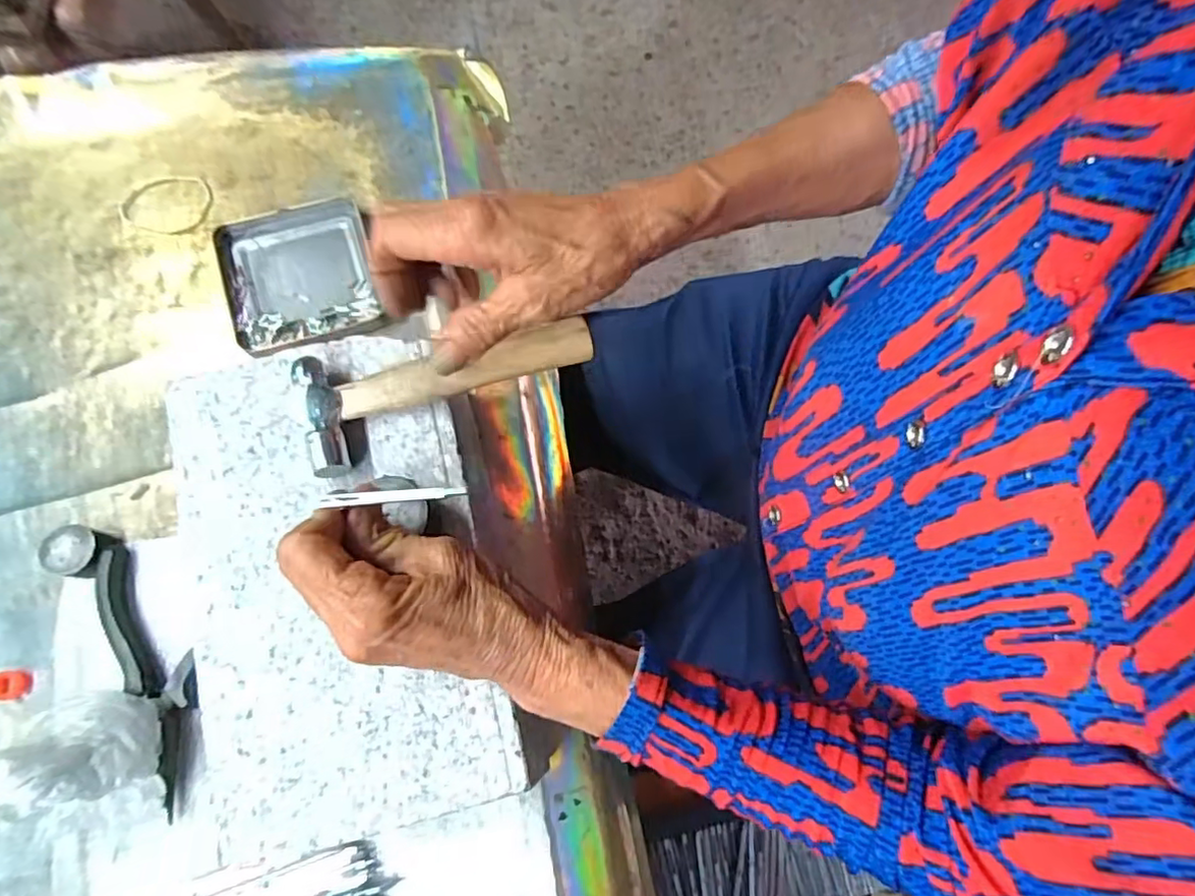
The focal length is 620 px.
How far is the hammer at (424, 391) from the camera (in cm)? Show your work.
Edge pixels: (307, 424), (592, 356)
True size parallel to the image plane ~ 15.2 cm
Size in pixels = sqrt((592 - 307)**2 + (424 - 356)**2) = 293 px
Distance from the camera = focal length * true size / size in pixels = 620 * 15.2 / 293 = 32.2 cm
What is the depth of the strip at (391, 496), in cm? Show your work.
Edge pixels: (318, 501), (466, 492)
True size parallel to the image plane ~ 5.9 cm
Size in pixels = sqrt((466 - 318)**2 + (501 - 492)**2) = 148 px
Distance from the camera = focal length * true size / size in pixels = 620 * 5.9 / 148 = 24.7 cm
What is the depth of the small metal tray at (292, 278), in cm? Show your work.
Edge pixels: (225, 295), (369, 262)
True size parallel to the image plane ~ 10.0 cm
Size in pixels = sqrt((369 - 225)**2 + (295 - 262)**2) = 148 px
Distance from the camera = focal length * true size / size in pixels = 620 * 10.0 / 148 = 41.9 cm
